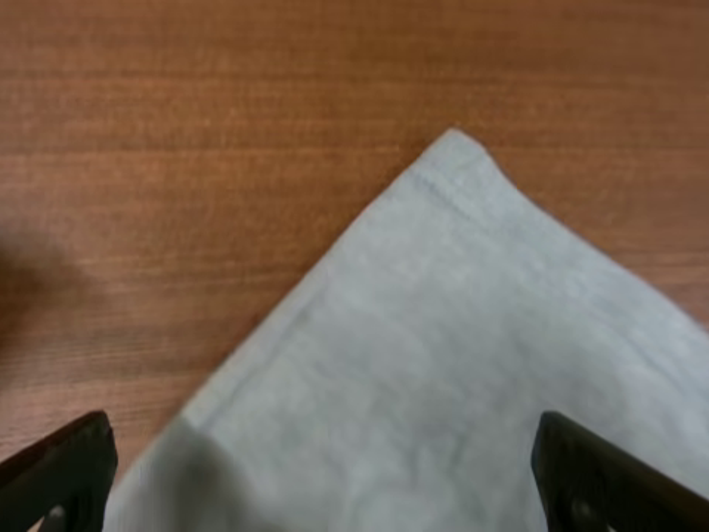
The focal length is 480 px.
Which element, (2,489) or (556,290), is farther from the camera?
(556,290)

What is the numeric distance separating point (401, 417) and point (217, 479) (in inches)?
2.02

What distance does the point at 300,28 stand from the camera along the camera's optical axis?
0.555 feet

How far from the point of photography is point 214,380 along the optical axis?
0.415 ft

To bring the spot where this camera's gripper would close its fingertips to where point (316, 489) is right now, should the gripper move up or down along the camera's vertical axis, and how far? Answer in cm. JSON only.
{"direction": "down", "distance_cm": 2.4}

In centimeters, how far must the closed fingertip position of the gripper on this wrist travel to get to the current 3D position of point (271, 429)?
3.6

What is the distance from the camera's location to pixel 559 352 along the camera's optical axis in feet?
0.495

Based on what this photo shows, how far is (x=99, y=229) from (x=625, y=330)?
16.5 centimetres

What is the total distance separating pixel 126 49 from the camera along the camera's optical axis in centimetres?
15.2

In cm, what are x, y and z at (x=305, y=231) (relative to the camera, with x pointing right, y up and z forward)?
(-1.5, 1.1, 14.6)

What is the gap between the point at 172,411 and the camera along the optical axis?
0.122 m

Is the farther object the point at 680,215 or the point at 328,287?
the point at 680,215

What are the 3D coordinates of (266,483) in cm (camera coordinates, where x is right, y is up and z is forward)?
(-2.3, -5.6, 12.2)

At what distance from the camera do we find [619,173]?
179 mm

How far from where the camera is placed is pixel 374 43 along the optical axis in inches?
6.84

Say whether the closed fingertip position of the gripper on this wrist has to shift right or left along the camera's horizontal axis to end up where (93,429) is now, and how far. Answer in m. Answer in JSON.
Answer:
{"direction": "left", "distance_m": 0.042}

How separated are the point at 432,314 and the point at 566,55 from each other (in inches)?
4.85

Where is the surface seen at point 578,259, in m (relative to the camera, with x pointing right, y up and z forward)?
(0.074, 0.002, 0.163)

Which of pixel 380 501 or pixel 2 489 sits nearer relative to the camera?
pixel 2 489

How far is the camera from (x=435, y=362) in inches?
5.57

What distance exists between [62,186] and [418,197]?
10.8 centimetres

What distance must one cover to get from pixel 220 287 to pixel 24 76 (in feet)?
0.300

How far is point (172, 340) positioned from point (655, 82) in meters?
0.206

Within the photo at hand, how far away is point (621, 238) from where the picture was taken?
17.0 centimetres

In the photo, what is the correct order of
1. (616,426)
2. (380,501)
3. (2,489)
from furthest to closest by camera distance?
(616,426) > (380,501) > (2,489)

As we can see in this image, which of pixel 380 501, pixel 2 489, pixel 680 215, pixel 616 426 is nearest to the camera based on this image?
pixel 2 489

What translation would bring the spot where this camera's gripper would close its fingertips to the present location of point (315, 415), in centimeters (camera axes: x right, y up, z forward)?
(-0.5, -0.7, 3.5)
